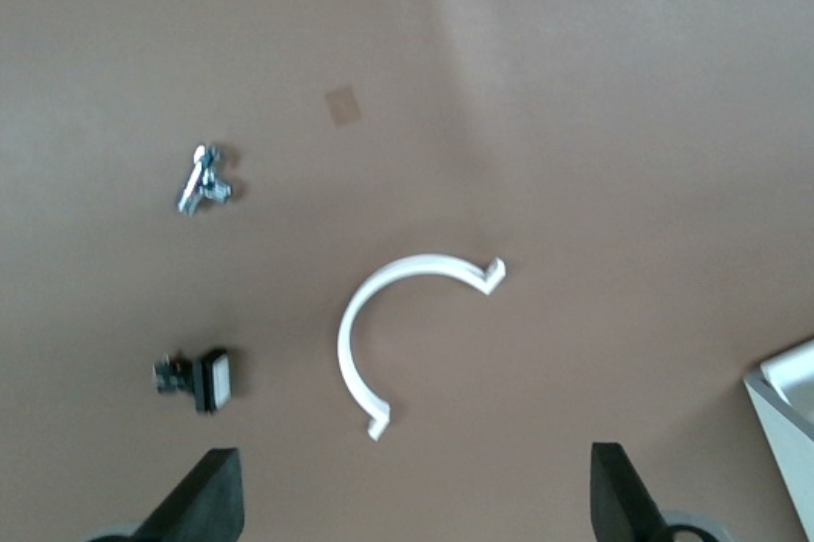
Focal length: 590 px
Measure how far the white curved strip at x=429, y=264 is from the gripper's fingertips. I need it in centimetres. roughly 35.8 cm
